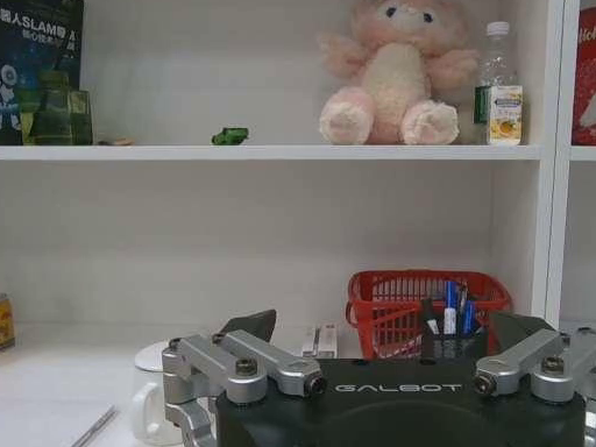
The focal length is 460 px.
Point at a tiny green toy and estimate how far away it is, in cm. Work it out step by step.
Position in the image: (229, 136)
Edge pixels: (213, 136), (248, 136)
Size in the image = 248 - 213 = 35 px
Actual size ≈ 5.9 cm
Depth = focal length · actual size / size in the image = 460 · 5.9 / 35 = 77.5 cm
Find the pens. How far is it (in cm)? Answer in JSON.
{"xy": [452, 306], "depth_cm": 65.2}
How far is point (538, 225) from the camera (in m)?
0.607
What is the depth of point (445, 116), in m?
0.607
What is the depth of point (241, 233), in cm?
86.9
